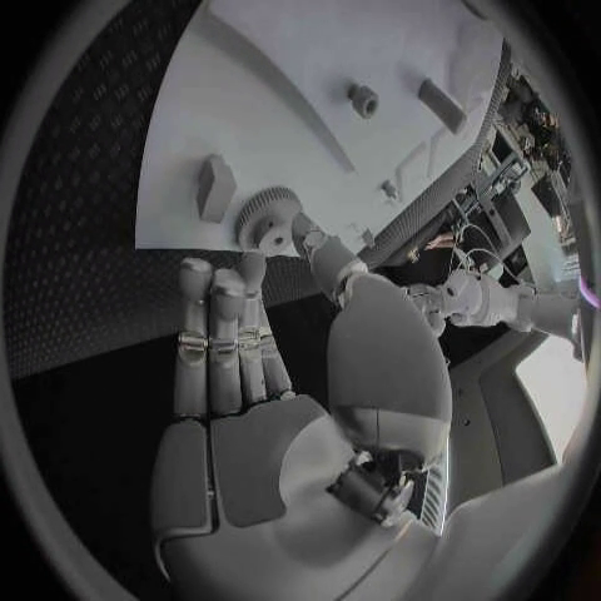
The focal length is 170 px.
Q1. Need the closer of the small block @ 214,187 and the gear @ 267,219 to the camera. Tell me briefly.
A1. It looks like the small block is nearer.

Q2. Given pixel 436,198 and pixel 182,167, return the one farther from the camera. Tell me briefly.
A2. Pixel 436,198, by depth.

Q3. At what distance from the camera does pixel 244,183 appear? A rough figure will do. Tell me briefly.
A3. 100 millimetres or so.

